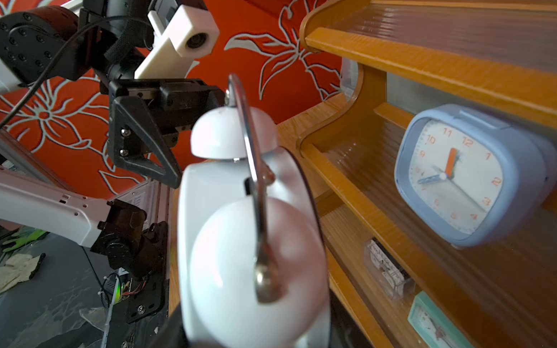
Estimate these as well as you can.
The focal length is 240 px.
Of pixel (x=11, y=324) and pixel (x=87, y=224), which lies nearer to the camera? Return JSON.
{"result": "pixel (x=87, y=224)"}
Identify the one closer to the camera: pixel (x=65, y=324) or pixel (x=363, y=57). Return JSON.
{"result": "pixel (x=363, y=57)"}
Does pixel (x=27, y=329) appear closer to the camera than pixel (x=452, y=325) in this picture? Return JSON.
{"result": false}
